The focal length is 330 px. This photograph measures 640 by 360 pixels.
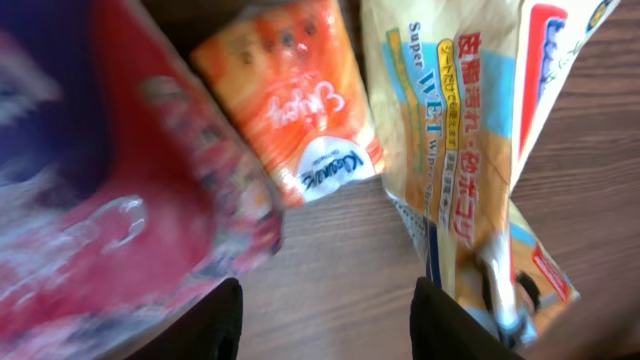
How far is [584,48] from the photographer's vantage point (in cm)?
16.2

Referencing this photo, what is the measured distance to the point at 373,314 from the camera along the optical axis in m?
0.241

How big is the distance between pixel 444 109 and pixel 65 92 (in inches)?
4.16

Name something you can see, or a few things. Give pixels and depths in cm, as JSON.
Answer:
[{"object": "orange tissue packet", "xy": [290, 110], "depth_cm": 11.9}]

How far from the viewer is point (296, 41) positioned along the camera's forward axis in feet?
0.360

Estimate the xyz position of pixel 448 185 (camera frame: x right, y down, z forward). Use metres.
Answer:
(0.044, 0.002, 0.111)

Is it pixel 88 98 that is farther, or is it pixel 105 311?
pixel 105 311

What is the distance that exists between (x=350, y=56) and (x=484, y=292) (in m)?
0.101

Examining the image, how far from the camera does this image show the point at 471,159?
3.98 inches

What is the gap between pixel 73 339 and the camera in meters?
0.119

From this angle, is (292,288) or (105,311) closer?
(105,311)

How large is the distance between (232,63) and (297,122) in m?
0.031

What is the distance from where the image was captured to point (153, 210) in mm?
97

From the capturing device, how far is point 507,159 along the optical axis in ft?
0.307

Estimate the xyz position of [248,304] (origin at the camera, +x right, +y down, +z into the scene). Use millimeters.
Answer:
(-19, 32, 84)

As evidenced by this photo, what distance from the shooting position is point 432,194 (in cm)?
12.0

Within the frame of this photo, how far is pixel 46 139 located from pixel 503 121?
0.121 metres

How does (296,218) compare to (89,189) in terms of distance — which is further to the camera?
(296,218)
